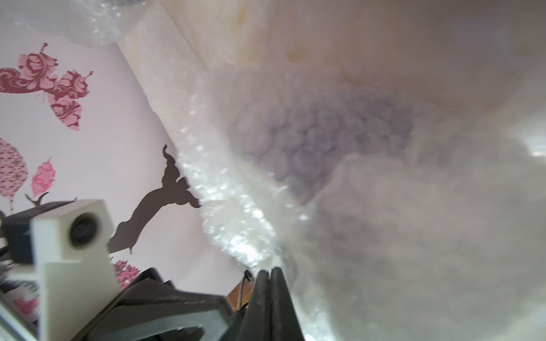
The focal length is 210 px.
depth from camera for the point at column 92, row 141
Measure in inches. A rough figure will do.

about 21 in

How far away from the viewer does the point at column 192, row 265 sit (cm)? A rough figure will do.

about 66 cm

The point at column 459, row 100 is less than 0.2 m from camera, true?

yep

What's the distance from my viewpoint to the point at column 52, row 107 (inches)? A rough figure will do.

about 19 in

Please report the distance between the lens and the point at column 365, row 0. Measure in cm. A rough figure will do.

about 10 cm

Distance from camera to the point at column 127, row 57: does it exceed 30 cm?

yep

